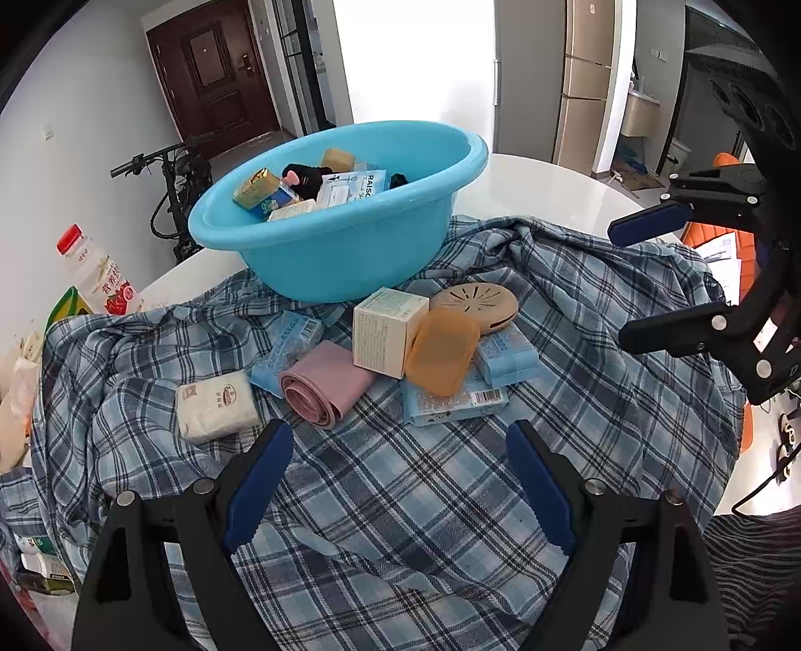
In the real world, the longest dimension of the cream cardboard box at pixel x=383, y=331 is about 6.8 cm.
The white tissue pack at pixel x=216, y=406 appears at a camera distance of 22.3 cm.
The physical width of the cream cardboard box at pixel x=383, y=331 comes out to 4.7 cm.
Between the tan disc at pixel x=476, y=306 and the translucent orange case at pixel x=441, y=358, the one that lies farther from the camera is the tan disc.
The distance of the white tissue pack at pixel x=216, y=406 from the translucent orange case at pixel x=441, y=358 is about 19.0 cm.
